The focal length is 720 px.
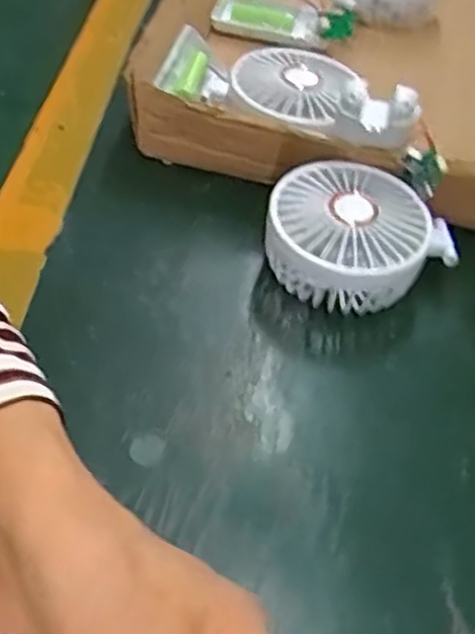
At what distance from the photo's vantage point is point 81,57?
541mm

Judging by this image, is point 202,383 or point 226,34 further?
point 226,34

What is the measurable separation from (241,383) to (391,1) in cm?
38.4

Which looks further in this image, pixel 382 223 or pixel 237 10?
pixel 237 10

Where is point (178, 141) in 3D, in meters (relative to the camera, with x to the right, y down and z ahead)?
(-0.037, -0.109, 0.455)

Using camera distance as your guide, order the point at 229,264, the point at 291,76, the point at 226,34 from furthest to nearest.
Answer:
the point at 226,34
the point at 291,76
the point at 229,264

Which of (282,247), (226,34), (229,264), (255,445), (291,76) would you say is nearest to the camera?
(255,445)

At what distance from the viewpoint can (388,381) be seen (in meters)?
0.372

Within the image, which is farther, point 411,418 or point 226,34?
point 226,34

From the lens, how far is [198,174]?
1.542 ft

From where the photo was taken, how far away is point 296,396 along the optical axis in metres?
0.358

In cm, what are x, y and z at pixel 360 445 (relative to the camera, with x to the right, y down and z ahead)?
(5.8, 6.1, 33.8)

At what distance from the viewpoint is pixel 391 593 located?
0.295 metres

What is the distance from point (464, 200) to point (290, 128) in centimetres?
10.9

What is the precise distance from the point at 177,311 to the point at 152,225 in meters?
0.075

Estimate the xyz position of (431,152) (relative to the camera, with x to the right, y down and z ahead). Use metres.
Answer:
(0.104, -0.087, 0.391)

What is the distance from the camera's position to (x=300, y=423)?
0.345m

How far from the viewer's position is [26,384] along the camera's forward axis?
0.812 ft

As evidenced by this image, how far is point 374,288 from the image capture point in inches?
14.85

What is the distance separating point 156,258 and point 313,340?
0.334 ft

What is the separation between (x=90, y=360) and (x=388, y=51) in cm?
39.3

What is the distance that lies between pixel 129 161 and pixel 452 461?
27.7 centimetres

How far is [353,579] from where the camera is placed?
0.979 feet
